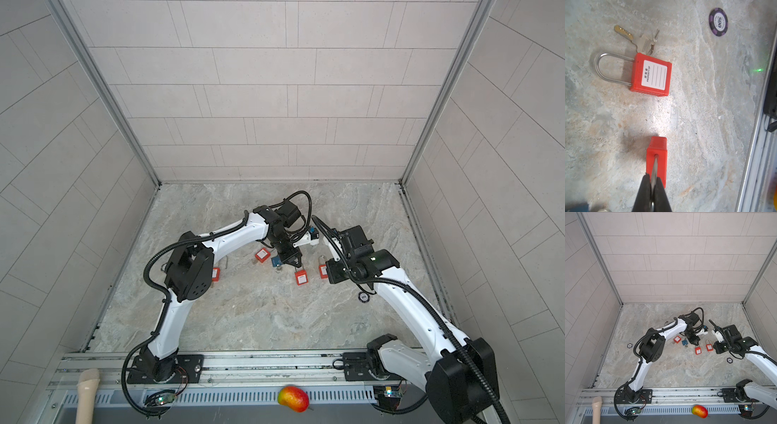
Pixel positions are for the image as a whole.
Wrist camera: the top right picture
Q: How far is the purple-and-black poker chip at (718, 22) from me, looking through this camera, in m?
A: 0.220 meters
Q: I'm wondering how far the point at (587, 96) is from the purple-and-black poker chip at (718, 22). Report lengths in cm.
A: 22.8 centimeters
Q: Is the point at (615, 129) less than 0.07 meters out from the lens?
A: no
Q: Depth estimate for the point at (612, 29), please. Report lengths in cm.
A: 13.2 centimeters
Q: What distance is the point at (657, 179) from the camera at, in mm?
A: 82 millimeters
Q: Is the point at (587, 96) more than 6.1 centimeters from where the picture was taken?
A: yes
